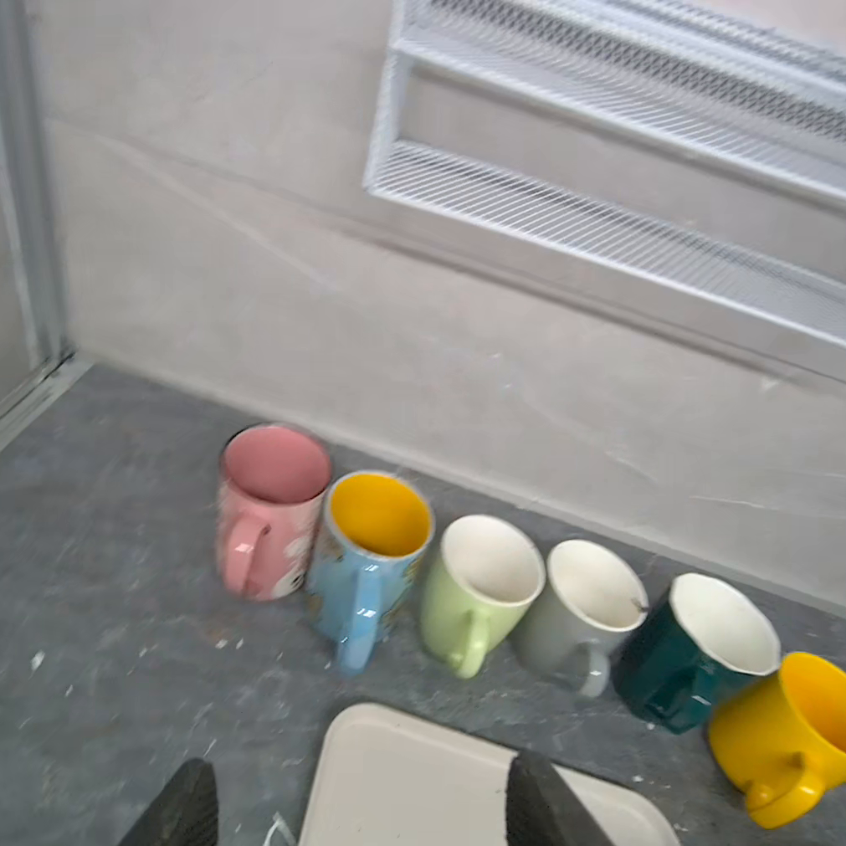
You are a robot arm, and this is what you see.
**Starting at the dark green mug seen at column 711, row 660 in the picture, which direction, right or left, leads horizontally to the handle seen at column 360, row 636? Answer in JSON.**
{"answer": "left"}

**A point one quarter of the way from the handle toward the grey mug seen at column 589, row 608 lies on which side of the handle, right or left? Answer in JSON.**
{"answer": "right"}

